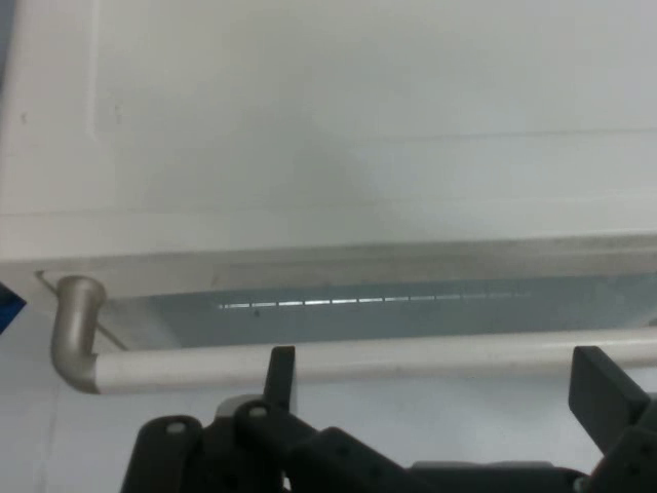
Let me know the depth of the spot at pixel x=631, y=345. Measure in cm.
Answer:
28.6
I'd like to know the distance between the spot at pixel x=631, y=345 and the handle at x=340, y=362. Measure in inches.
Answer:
5.3
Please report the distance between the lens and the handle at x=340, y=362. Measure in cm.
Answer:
27.8
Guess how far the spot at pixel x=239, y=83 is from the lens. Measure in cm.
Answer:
30.2
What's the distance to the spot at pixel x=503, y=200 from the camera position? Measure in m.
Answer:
0.287
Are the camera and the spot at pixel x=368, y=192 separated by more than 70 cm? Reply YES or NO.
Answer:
NO.
